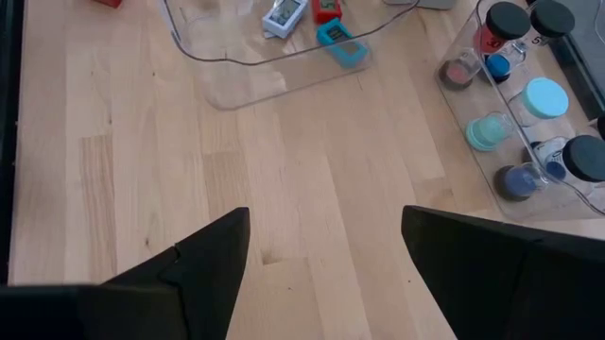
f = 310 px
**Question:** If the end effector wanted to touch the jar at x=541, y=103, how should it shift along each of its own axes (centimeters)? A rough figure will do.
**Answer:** 22 cm to the right, 1 cm up and 21 cm forward

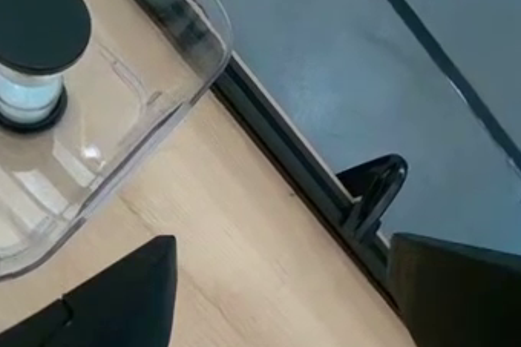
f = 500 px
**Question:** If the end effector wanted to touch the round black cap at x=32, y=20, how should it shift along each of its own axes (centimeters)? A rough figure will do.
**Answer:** 10 cm to the left, 4 cm up and 12 cm forward

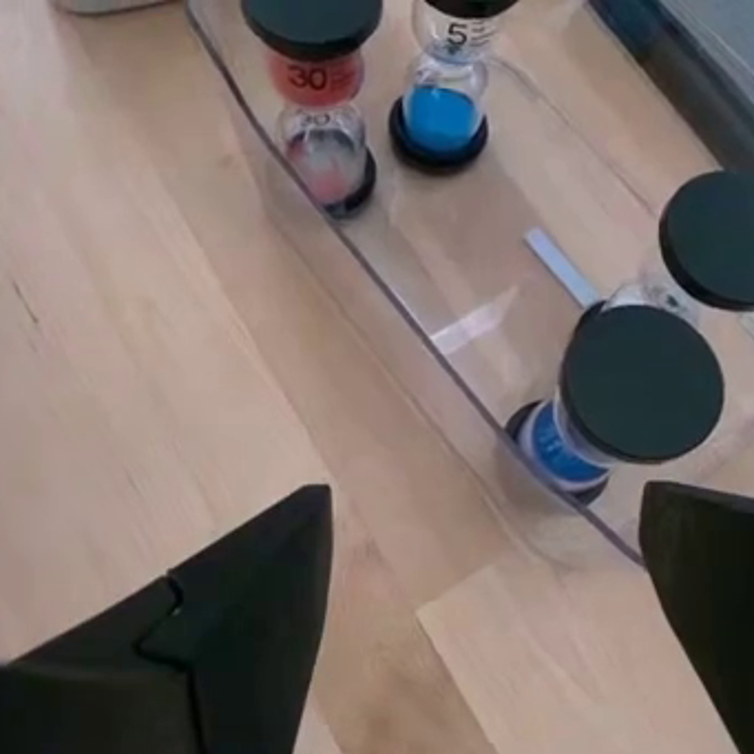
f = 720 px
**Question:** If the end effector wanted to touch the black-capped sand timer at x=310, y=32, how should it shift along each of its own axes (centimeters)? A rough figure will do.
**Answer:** 5 cm to the left, 8 cm up and 16 cm forward

